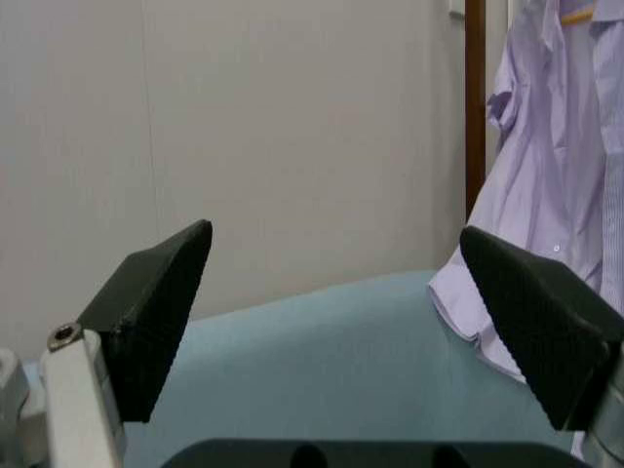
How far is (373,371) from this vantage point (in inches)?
25.35

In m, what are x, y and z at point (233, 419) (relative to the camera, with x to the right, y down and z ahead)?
(-0.130, 0.235, 0.538)

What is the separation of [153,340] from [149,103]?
61.3 cm

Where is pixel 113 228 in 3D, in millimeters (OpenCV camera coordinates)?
(-365, -11, 585)

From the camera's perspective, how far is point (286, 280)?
718 mm

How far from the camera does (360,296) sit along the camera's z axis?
65.4 cm

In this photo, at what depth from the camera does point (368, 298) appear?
25.74 inches

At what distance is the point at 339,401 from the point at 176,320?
0.57 metres

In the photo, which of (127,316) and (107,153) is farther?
(107,153)

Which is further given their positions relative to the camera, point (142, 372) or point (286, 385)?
point (286, 385)

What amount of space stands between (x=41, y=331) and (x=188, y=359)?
0.27m

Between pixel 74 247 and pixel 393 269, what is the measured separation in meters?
0.72

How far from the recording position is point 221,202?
65.6 centimetres

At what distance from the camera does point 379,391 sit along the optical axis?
2.129 ft

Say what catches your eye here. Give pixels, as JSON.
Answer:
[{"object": "shirt", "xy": [556, 166]}]

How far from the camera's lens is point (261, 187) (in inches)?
27.01

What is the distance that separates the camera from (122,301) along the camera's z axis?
0.267ft
